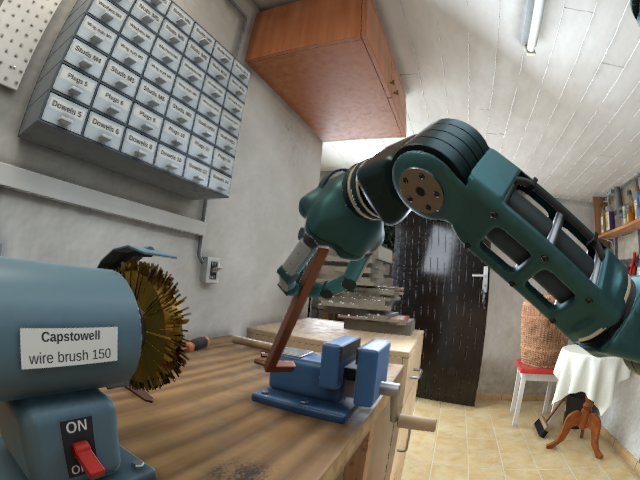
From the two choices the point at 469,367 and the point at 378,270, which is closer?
the point at 378,270

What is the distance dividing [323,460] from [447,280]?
2801 mm

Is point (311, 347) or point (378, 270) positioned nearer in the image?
point (311, 347)

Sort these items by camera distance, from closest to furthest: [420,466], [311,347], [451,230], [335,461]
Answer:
[335,461] < [311,347] < [420,466] < [451,230]

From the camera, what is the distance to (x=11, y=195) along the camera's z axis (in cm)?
43.4

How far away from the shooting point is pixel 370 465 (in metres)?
0.944

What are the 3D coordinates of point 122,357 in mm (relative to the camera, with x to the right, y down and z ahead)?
(-173, 103, 243)

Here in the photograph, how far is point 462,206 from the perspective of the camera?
213 millimetres

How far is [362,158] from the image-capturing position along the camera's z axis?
2817mm

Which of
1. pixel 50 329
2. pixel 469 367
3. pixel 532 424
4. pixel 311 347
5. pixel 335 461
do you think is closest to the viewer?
pixel 50 329

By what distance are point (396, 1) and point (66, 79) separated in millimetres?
1122

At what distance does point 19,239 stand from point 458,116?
2.070m

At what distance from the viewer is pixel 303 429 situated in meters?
0.430

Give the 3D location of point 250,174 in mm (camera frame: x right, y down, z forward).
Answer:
(-257, -243, 1198)

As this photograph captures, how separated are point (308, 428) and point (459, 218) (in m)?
0.380

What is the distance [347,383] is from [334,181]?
0.347 m

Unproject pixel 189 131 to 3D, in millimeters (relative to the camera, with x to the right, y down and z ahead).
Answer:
(-310, -258, 721)

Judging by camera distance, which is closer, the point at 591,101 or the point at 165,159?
the point at 165,159

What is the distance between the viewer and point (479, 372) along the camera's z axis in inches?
101.10

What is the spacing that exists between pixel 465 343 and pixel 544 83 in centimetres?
224.1

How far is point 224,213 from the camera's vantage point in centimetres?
107.1

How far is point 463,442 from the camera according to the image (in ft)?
6.126

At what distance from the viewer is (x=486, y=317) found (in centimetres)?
262.6
